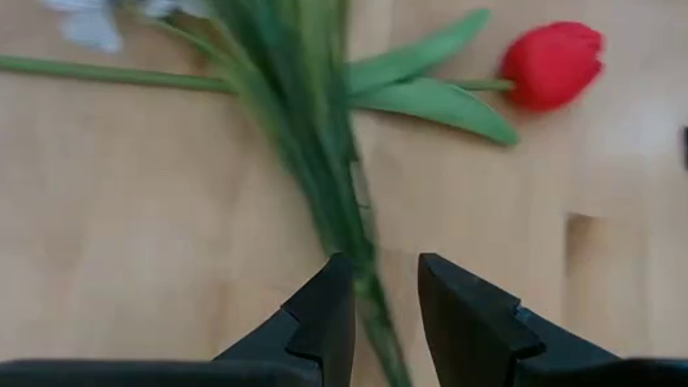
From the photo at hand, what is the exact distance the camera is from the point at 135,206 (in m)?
0.142

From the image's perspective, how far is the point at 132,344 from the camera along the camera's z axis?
0.132 meters

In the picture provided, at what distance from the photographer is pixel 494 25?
195 mm

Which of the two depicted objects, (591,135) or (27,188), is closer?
(27,188)

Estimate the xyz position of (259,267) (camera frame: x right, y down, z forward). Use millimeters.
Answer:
(-30, 26, 147)

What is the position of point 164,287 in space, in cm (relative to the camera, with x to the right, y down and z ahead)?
(-6.0, 3.1, 13.8)

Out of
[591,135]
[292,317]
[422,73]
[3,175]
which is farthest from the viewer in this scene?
[591,135]

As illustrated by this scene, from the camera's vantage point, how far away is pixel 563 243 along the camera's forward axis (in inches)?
7.06

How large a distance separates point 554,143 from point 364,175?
93mm

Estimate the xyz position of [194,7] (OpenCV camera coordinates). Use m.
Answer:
(-0.051, -0.064, 0.145)

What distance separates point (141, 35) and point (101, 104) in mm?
30

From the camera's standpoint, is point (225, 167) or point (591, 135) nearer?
point (225, 167)

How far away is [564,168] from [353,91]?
4.08 inches

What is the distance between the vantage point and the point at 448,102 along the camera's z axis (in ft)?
0.563

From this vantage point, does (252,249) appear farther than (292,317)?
Yes

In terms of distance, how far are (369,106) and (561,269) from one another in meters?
0.107

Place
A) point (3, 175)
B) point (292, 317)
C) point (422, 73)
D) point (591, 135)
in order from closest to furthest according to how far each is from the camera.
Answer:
point (292, 317)
point (3, 175)
point (422, 73)
point (591, 135)

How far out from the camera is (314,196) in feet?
0.470

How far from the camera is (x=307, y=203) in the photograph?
15.5cm

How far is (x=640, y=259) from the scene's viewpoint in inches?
7.38

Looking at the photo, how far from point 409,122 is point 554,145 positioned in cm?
7.1

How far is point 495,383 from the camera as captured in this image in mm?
62

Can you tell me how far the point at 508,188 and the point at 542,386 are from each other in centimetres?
13.9
